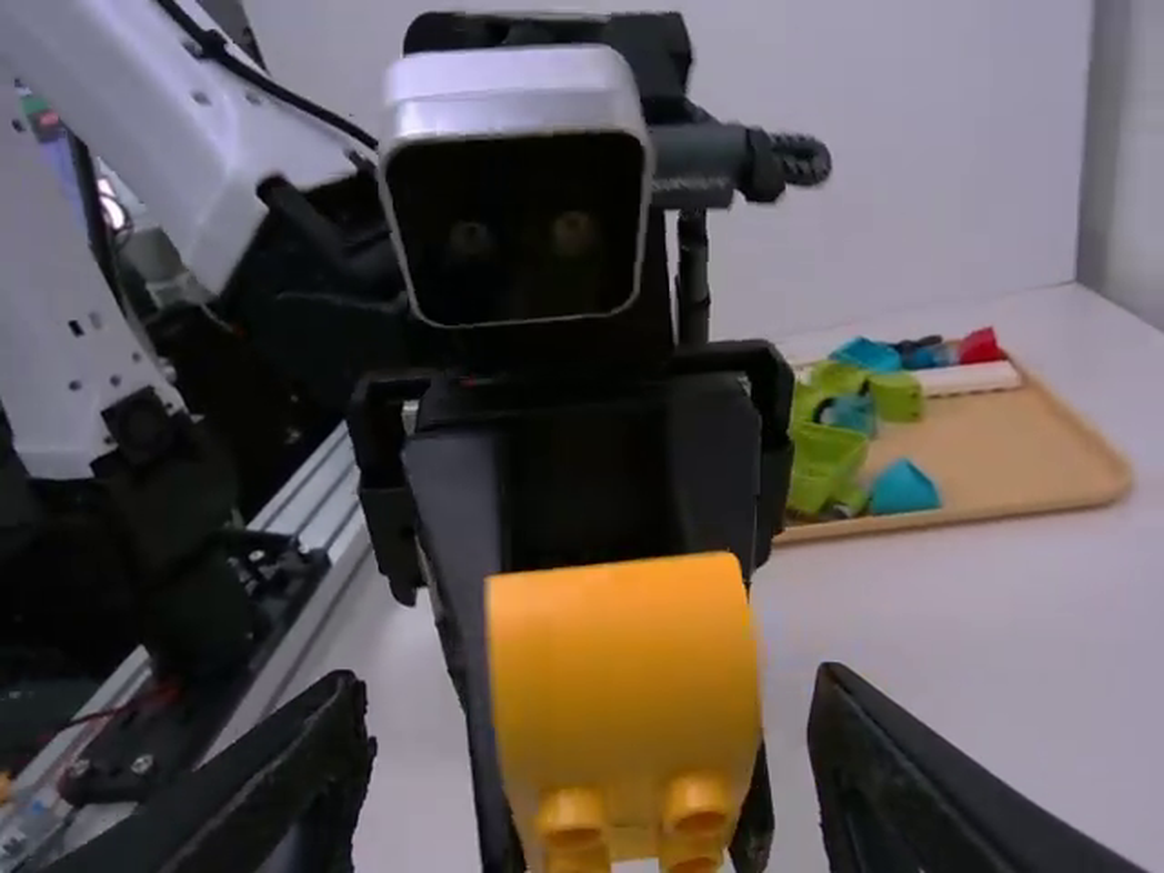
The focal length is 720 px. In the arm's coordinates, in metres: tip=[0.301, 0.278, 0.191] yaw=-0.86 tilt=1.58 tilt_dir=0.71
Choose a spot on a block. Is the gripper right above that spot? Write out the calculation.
Block: at (622, 682)
Spot straight below the gripper: (589, 706)
Gap right in the picture ≈ 0.006 m
Gap up in the picture ≈ -0.008 m (measured in the arm's xy plane; from this camera angle, the point appears above the landing spot)
Picture right, in the arm's axes = (cos(yaw), sin(yaw)) = (cos(-0.86), sin(-0.86)) = (0.652, -0.758)
Picture up, in the arm's axes = (-sin(yaw), cos(yaw)) = (0.758, 0.652)
Move = gap right × picture right + gap up × picture up = 0.006 × (0.652, -0.758) + (-0.008) × (0.758, 0.652) = (-0.002, -0.010) m
Target = tip + move = (0.301, 0.278) + (-0.002, -0.010) = (0.299, 0.268) m
Distance to move = √((-0.002)² + (-0.010)²) = 0.010 m
Lined up (within 0.02 m)? 0.010 < 0.02, so yes
